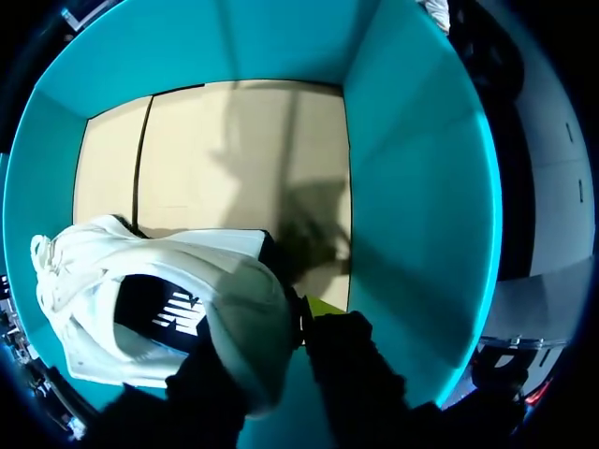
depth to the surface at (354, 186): 166 mm
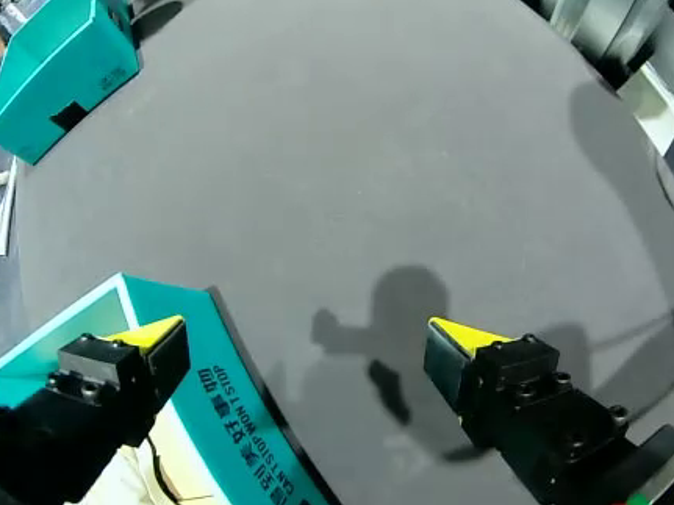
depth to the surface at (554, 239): 303 mm
